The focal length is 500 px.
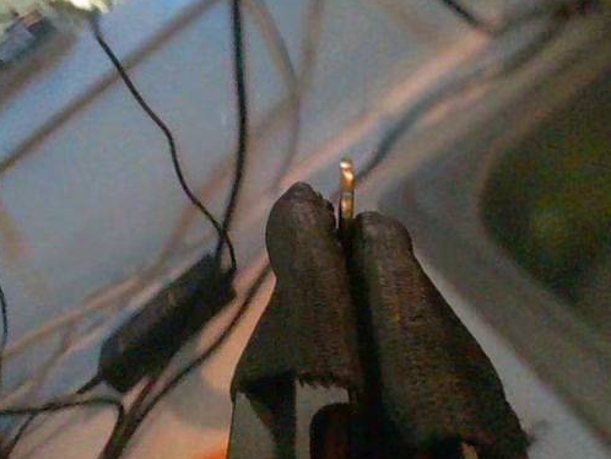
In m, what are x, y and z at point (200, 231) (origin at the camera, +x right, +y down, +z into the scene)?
(-0.094, 0.002, 0.445)

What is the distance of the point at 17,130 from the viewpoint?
1.253 ft

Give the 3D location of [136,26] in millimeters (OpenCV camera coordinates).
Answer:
(-127, -153, 368)

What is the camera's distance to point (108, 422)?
40.6cm

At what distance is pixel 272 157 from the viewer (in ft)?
1.453

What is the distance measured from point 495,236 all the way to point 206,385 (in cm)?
22.7

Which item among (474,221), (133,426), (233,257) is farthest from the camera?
(233,257)

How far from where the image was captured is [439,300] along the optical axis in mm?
73

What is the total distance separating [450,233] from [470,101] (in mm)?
165

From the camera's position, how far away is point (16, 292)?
441 millimetres

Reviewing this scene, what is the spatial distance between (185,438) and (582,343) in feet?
0.826

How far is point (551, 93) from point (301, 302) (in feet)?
1.239

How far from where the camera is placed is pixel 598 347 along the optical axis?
0.686 feet

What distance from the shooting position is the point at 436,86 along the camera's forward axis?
44.3cm

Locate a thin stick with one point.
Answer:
(345, 187)

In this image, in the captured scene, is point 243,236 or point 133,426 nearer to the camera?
point 133,426

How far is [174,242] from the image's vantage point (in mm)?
445

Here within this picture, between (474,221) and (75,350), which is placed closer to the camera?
(474,221)
